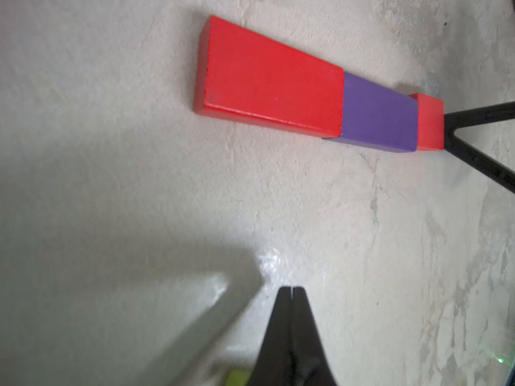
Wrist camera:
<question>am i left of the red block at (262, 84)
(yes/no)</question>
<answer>no</answer>
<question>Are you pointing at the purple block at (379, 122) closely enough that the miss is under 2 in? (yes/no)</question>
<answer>no</answer>
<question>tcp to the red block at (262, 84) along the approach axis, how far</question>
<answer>That'd be 3.1 cm.</answer>
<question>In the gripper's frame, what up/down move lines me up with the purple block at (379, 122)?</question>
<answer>Move 4.6 cm up.</answer>
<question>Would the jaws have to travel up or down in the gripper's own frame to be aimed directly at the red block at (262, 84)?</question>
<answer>Move the gripper up.</answer>
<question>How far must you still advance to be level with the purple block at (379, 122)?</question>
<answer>Approximately 5.9 cm.</answer>
